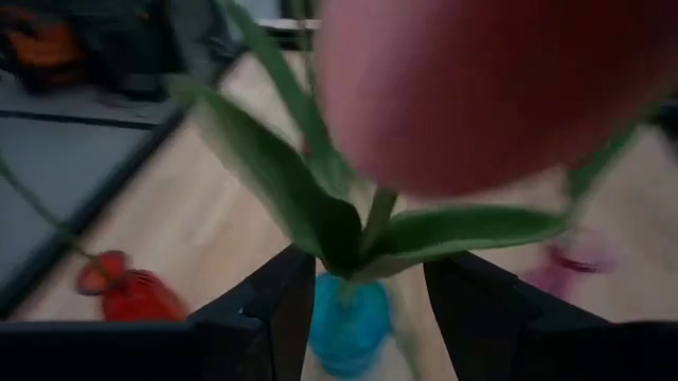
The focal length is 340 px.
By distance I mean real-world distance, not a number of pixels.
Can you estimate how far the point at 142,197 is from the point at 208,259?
0.15 m
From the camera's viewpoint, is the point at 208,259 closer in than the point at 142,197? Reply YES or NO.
YES
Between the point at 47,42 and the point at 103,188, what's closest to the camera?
the point at 103,188
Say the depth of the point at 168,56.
2.38 m
